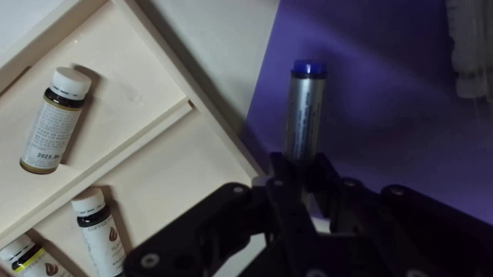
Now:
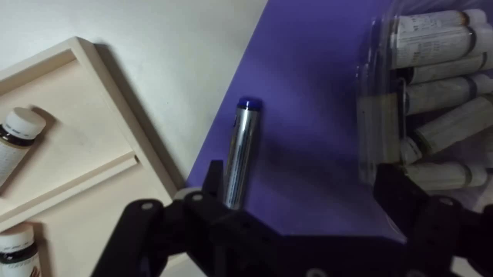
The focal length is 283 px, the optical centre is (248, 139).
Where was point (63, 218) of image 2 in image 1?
[128, 178]
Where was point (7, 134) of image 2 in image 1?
[57, 96]
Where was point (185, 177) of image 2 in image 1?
[243, 117]
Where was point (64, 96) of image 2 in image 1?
[103, 48]
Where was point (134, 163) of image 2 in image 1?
[189, 109]
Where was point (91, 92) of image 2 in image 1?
[130, 39]
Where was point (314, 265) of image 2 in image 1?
on the gripper
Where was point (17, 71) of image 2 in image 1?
[51, 22]
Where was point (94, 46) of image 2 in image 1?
out of view
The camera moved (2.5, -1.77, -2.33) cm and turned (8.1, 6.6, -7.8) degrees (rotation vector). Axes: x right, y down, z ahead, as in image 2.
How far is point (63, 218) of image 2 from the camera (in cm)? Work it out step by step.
In image 1: (128, 178)
Lens distortion: small
Without the rotation = (128, 178) rotated by (-8.1, -6.6, 7.8) degrees = (76, 203)
Parallax in y = 203 − 218 = -15 px
Pixels from centre = 203 − 139 = 64 px
Depth = (focal length × move down − pixels from centre × move ahead) ÷ parallax = (283 × (-1.77) − 64 × (-2.33)) ÷ (-15) = (-500.91 − (-149.12)) ÷ (-15) = -351.79 ÷ (-15) = 23.5 cm
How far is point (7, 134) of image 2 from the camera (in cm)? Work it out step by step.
In image 1: (57, 96)
Lens distortion: small
Without the rotation = (57, 96) rotated by (-8.1, -6.6, 7.8) degrees = (15, 105)
Parallax in y = 105 − 134 = -29 px
Pixels from centre = 105 − 139 = -34 px
Depth = (focal length × move down − pixels from centre × move ahead) ÷ parallax = (283 × (-1.77) − (-34) × (-2.33)) ÷ (-29) = (-500.91 − 79.22) ÷ (-29) = -580.13 ÷ (-29) = 20.0 cm
